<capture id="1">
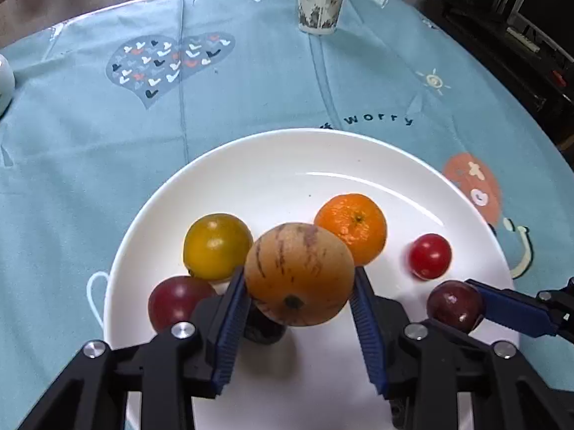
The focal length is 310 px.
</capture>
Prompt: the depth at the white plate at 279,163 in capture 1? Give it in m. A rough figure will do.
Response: Close to 0.22 m.

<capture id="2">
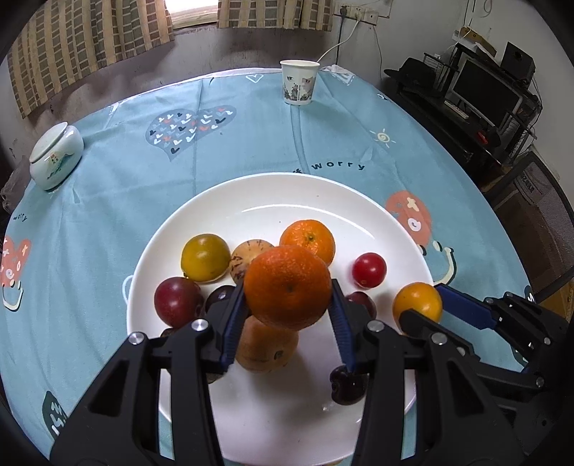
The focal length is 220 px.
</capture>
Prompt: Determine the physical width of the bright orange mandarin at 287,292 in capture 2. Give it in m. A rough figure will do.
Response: Maybe 0.04 m.

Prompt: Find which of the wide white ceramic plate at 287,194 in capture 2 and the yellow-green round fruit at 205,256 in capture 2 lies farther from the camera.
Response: The more distant is the wide white ceramic plate.

